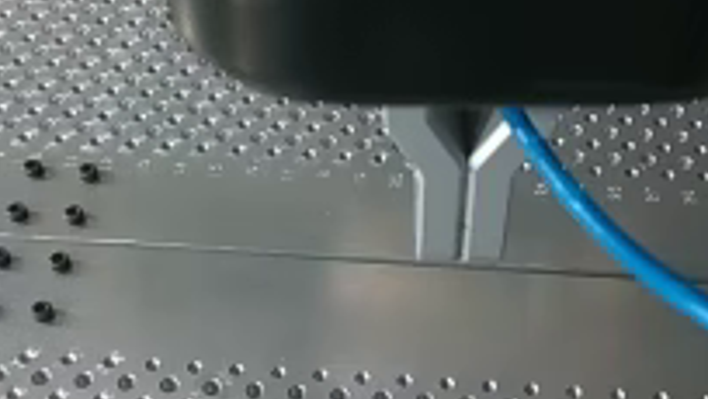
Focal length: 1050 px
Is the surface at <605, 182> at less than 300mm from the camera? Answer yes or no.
no

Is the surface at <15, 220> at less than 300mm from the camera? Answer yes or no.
no

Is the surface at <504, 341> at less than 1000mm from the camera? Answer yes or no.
yes

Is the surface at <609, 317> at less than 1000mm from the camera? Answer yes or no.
yes

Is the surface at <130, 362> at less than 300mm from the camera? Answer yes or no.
no

